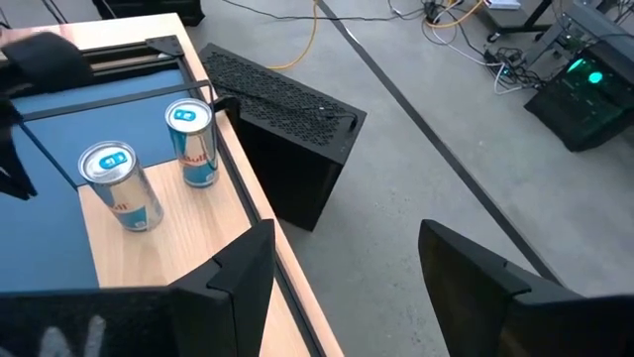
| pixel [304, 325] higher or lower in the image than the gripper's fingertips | lower |
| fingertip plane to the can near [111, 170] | 214 mm |
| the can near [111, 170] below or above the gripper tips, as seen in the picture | above |
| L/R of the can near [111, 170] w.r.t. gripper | left |
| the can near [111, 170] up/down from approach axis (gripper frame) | down by 50 mm |
